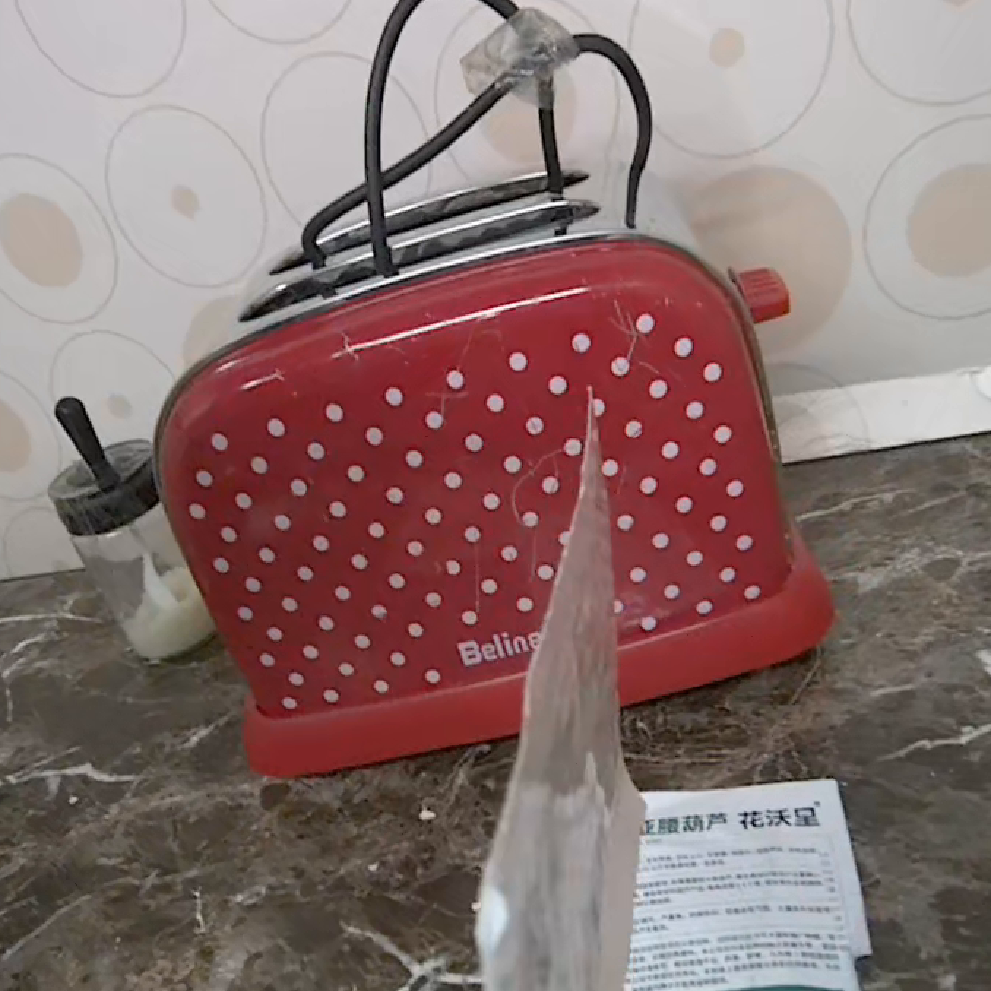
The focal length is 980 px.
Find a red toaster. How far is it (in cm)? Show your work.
Pixel: (374, 439)
Edge pixels: (158, 437), (774, 276)
Size in pixels = √((774 - 158)² + (437 - 276)²) = 637 px
Physical size ≈ 26.5 cm
Depth = focal length · physical size / size in pixels = 980 · 26.5 / 637 = 40.8 cm
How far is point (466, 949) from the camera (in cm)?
36.6
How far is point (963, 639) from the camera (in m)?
0.421
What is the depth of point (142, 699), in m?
0.563
